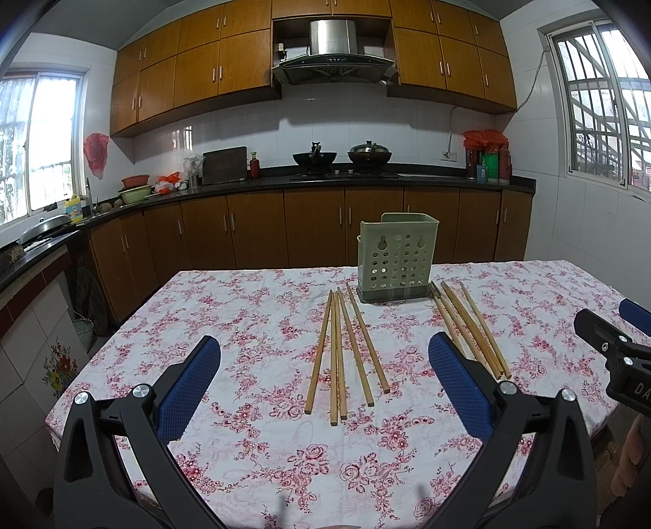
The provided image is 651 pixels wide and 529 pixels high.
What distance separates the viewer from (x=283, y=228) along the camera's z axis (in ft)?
5.13

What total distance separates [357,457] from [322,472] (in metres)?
0.04

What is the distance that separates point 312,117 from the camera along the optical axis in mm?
1794

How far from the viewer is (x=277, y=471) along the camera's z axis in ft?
0.53

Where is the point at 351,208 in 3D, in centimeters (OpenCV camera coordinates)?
(16.3, -34.4, 151.7)

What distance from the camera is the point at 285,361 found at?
0.30m

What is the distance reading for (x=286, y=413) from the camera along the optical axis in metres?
0.22

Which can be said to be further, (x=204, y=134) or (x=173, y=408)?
(x=204, y=134)

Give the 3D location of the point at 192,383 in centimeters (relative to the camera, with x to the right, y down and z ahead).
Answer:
(-5.3, 4.7, 8.2)

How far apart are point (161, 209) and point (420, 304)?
1789 mm

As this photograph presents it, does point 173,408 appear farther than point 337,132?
No

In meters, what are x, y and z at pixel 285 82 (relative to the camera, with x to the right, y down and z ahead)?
(-0.312, -1.455, 1.614)

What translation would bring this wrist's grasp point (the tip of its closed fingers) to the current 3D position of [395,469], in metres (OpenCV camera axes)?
(0.061, 0.143, 0.026)

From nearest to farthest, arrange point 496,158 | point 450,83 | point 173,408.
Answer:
1. point 173,408
2. point 450,83
3. point 496,158

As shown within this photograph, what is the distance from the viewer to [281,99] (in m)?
1.73

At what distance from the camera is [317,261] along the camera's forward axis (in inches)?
64.64

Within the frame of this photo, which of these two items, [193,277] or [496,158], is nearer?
[193,277]

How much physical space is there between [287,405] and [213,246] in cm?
157.0

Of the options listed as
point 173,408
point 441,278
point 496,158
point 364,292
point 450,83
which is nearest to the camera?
point 173,408

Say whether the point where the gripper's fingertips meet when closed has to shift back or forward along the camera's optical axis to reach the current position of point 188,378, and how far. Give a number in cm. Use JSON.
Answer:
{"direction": "back", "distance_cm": 5.0}

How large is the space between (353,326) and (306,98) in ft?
6.56

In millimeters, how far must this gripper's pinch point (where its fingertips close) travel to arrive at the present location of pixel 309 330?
238

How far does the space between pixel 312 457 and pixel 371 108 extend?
218.1cm

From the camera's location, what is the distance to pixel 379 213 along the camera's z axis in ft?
5.00

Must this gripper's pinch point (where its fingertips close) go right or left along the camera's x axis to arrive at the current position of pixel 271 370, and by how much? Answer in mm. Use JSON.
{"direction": "left", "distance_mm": 65}

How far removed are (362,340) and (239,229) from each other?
1.41 m

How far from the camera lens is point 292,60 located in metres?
1.25
